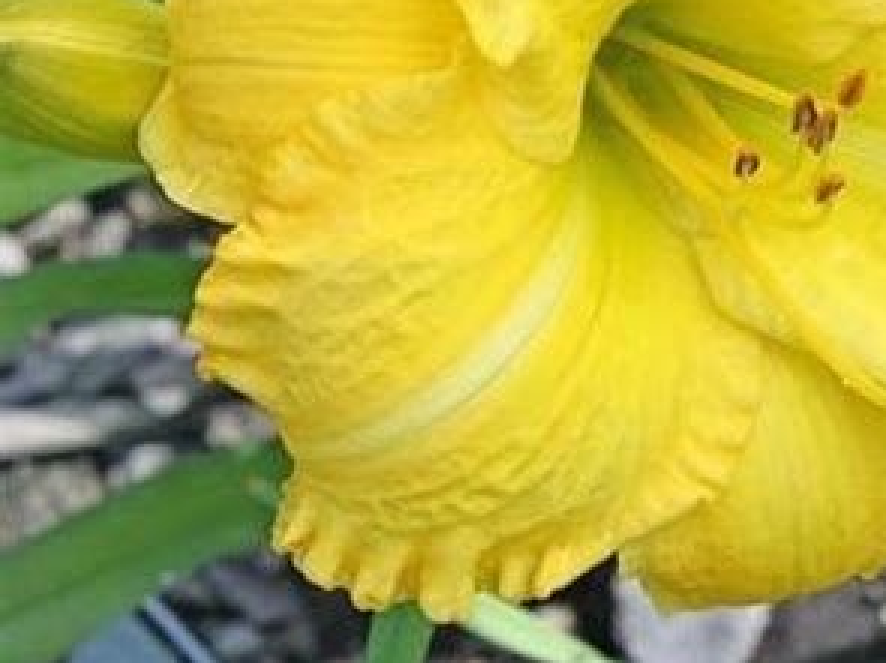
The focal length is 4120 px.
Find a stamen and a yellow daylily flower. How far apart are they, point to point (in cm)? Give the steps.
Stamen: at (704, 67), depth ≈ 49.6 cm
Yellow daylily flower: at (710, 136), depth ≈ 50.3 cm
Offset in the image plane ≈ 0.8 cm
Depth offset = 50.3 − 49.6 = 0.7 cm
Total distance = √(offset in the image plane² + depth offset²) = √(0.8² + 0.7²) = 1.1 cm
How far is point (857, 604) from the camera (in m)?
0.720
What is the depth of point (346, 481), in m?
0.467
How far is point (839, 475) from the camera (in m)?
0.507
